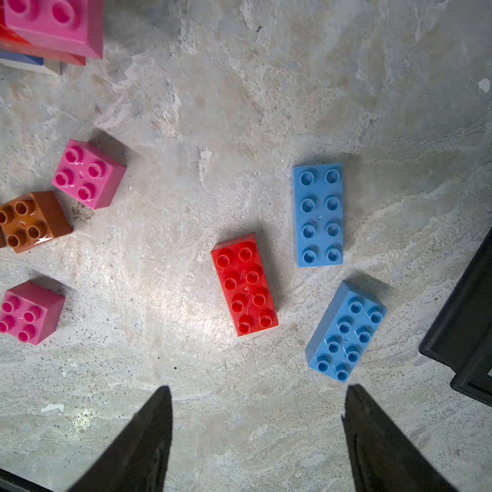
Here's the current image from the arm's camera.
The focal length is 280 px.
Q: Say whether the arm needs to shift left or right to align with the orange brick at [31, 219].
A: Left, as far as I can tell.
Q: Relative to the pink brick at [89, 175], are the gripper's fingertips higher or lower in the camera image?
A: The gripper's fingertips are lower in the camera image.
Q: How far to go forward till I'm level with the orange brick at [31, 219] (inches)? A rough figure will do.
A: Close to 4 inches.
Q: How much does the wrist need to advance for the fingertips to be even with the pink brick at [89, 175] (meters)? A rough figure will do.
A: Roughly 0.11 meters.
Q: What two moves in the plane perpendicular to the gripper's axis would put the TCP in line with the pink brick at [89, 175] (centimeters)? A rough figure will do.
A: Move 11 centimeters left and 5 centimeters up.
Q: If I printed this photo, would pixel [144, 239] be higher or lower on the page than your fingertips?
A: In the photo, pixel [144, 239] appears higher than the fingertips.
